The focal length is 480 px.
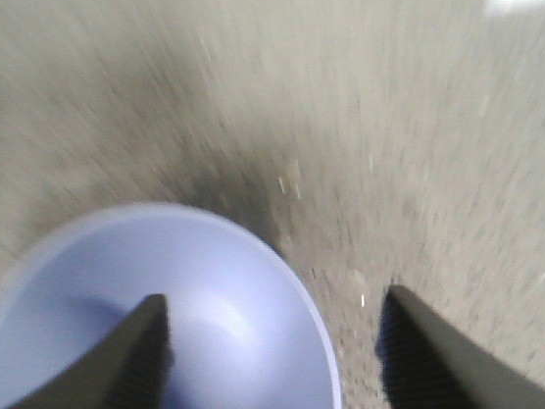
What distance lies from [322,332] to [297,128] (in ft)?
0.45

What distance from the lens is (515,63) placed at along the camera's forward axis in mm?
282

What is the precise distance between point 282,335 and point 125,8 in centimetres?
23.9

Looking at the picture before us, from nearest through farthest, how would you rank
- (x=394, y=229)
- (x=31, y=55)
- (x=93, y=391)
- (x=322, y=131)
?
(x=93, y=391) → (x=394, y=229) → (x=322, y=131) → (x=31, y=55)

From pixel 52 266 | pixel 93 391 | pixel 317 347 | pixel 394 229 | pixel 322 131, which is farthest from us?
pixel 322 131

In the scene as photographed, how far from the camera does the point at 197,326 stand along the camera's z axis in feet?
0.83

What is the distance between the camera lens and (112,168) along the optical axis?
0.29 metres

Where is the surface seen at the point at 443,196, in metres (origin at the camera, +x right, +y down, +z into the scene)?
(0.095, -0.004, 0.265)

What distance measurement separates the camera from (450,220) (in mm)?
261

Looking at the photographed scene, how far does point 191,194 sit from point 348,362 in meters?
0.13

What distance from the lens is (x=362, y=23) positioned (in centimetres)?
30.0

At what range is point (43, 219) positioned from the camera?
0.952 ft

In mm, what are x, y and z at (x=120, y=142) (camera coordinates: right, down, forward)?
(-94, -38, 298)

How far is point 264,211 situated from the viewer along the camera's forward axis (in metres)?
0.28

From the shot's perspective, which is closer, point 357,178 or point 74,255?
point 74,255

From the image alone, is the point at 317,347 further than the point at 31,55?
No

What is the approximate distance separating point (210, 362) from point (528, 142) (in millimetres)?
211

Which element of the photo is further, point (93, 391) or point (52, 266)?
point (52, 266)

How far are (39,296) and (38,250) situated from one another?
0.08 metres

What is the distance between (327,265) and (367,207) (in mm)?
39

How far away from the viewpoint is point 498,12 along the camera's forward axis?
0.955 ft

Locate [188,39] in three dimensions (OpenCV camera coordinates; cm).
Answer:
(-5.4, -10.7, 31.1)

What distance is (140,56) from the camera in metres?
0.31
